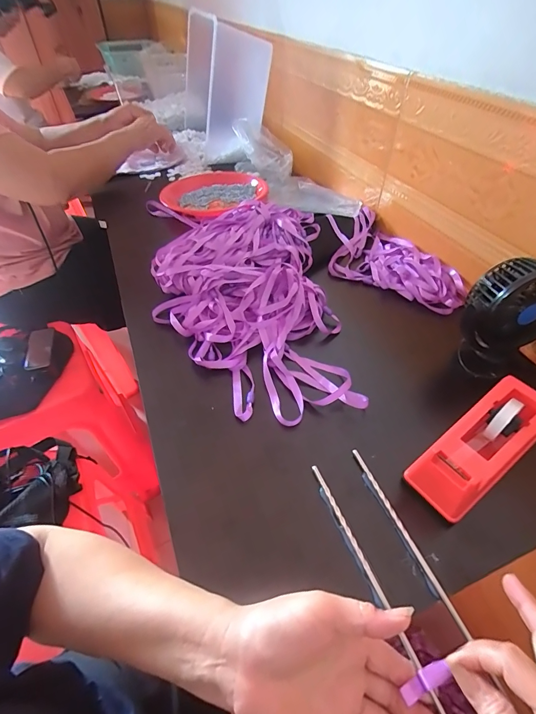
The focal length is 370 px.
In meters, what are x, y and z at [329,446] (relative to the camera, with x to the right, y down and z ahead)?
(0.068, 0.100, 0.406)

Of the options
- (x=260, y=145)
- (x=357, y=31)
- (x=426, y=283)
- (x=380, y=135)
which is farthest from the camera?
(x=357, y=31)

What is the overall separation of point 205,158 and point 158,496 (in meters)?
1.018

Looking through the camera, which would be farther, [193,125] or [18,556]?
[193,125]

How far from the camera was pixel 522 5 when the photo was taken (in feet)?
4.014

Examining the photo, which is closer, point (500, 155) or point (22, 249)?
point (500, 155)

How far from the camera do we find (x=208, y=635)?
0.252 meters

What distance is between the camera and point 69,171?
0.896 meters

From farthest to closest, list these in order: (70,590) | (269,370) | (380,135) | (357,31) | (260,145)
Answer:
(357,31) → (260,145) → (380,135) → (269,370) → (70,590)

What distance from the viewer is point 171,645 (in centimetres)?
25.7

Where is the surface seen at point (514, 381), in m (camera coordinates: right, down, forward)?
(0.261, 0.026, 0.388)

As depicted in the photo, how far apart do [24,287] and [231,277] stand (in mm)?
707

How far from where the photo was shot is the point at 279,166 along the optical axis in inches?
35.82

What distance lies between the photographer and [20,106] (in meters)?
1.670

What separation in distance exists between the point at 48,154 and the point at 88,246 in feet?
1.023

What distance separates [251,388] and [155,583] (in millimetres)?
225

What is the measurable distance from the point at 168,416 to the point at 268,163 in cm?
76.0

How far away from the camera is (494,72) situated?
1.424 metres

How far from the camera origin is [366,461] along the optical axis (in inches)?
15.45

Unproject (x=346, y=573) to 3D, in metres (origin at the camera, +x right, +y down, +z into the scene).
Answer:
(0.068, 0.188, 0.318)

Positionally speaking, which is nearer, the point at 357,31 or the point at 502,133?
the point at 502,133

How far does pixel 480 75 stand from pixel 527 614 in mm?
1843

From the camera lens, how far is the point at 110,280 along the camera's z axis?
1.063m
